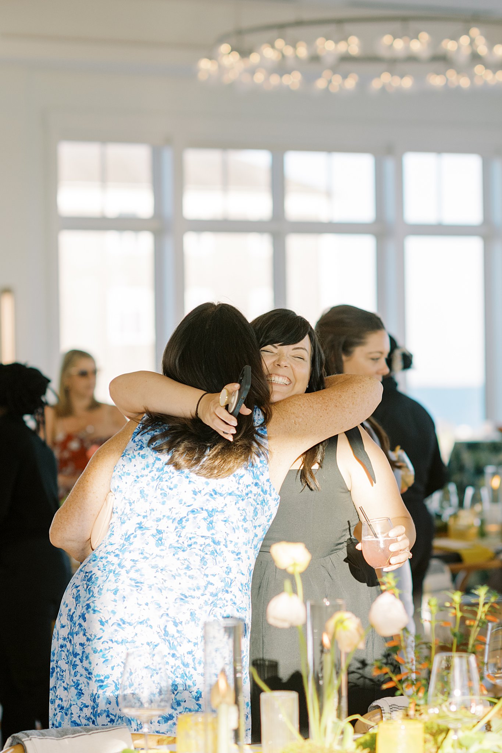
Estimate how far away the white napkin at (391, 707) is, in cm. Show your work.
Edge pixels: (367, 710), (408, 706)
Physical span ≈ 7.5 cm
Apparent span = √((408 - 367)² + (710 - 706)²) = 41 px
Focal length ≈ 1530 px
Distance from the camera = focal length · physical span / apparent span = 1530 · 7.5 / 41 = 279.9 cm
